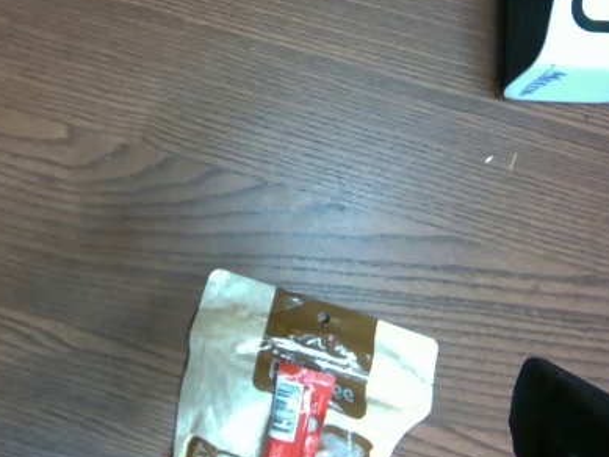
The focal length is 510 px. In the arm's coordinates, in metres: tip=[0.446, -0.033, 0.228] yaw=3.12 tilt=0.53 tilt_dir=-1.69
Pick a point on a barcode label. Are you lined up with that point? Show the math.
Barcode label: pixel (287, 388)
Where the gripper would land: (209, 288)
Error right in the picture ≈ 0.047 m
Error up in the picture ≈ -0.060 m
Picture right, in the arm's axes = (cos(yaw), sin(yaw)) = (cos(3.12), sin(3.12)) = (-1.000, 0.022)
Picture up, in the arm's axes = (-sin(yaw), cos(yaw)) = (-0.022, -1.000)
Move = error right × picture right + error up × picture up = 0.047 × (-1.000, 0.022) + (-0.060) × (-0.022, -1.000) = (-0.046, 0.061) m
New position = tip + move = (0.446, -0.033) + (-0.046, 0.061) = (0.400, 0.028) m
Length of the move = √((-0.046)² + 0.061²) = 0.076 m
Lined up (within 0.02 m)? 0.076 ≥ 0.02, so no
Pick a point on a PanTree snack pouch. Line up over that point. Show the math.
PanTree snack pouch: pixel (263, 326)
Where the gripper would land: (209, 288)
Error right in the picture ≈ 0.036 m
Error up in the picture ≈ -0.024 m
Picture right, in the arm's axes = (cos(yaw), sin(yaw)) = (cos(3.12), sin(3.12)) = (-1.000, 0.022)
Picture up, in the arm's axes = (-sin(yaw), cos(yaw)) = (-0.022, -1.000)
Move = error right × picture right + error up × picture up = 0.036 × (-1.000, 0.022) + (-0.024) × (-0.022, -1.000) = (-0.035, 0.025) m
New position = tip + move = (0.446, -0.033) + (-0.035, 0.025) = (0.411, -0.008) m
Length of the move = √((-0.035)² + 0.025²) = 0.043 m
Already lined up (within 0.02 m)? 0.043 ≥ 0.02, so no
